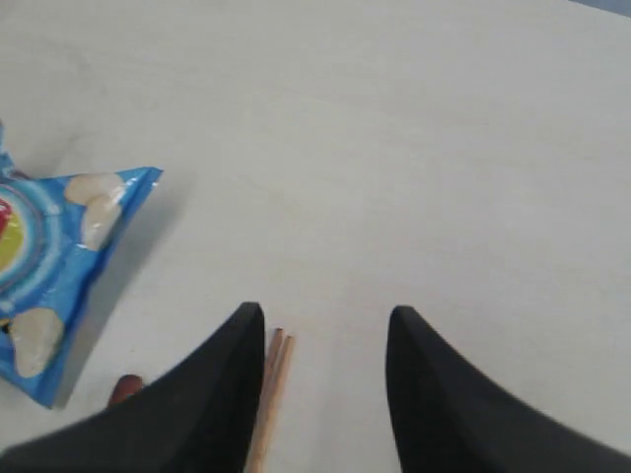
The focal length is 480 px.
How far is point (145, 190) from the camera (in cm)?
25.9
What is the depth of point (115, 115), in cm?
32.1
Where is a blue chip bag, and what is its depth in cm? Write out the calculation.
Position in the image: (62, 224)
Opposite edges: (15, 384), (73, 176)
Size in the image = sqrt((73 - 15)**2 + (384 - 176)**2) = 216 px
Actual size ~ 10.0 cm
Depth = focal length * actual size / size in the image = 480 * 10.0 / 216 = 22.2 cm
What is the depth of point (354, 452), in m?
0.255
